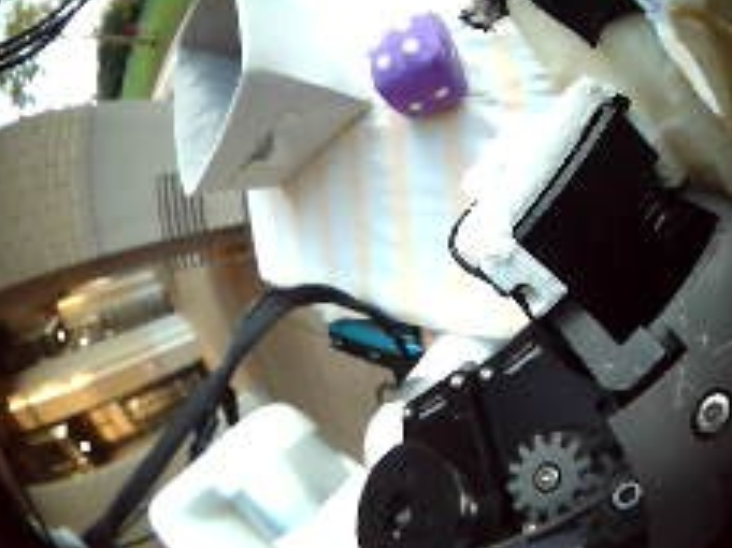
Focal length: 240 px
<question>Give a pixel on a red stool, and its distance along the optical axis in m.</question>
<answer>I don't see a red stool.</answer>
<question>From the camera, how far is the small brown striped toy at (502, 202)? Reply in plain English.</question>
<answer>I don't see any small brown striped toy in this image.</answer>
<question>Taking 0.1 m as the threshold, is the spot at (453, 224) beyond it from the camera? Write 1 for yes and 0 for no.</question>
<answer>1</answer>
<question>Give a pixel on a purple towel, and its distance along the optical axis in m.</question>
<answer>I can't see the purple towel here.</answer>
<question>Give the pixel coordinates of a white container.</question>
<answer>(253, 82)</answer>
